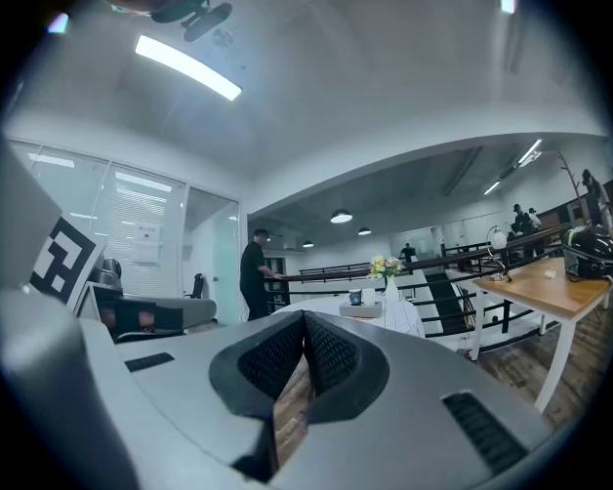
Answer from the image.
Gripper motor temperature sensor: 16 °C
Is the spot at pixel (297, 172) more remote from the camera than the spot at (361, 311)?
Yep.
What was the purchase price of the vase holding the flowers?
The photo cannot show that.
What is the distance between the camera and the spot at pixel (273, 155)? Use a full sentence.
The spot at pixel (273, 155) lies at roughly 2.32 metres from the camera.
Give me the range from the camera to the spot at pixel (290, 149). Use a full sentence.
From where the picture was taken, the spot at pixel (290, 149) is about 2.12 metres away.
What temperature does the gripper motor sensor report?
16 °C.
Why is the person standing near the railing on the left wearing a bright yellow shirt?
The person near the railing is wearing a dark shirt, not a bright yellow one.
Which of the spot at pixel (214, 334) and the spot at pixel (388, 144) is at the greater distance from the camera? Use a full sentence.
Of the spot at pixel (214, 334) and the spot at pixel (388, 144), the one farther from the camera is the spot at pixel (388, 144).
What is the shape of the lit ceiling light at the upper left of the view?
Long and rectangular.
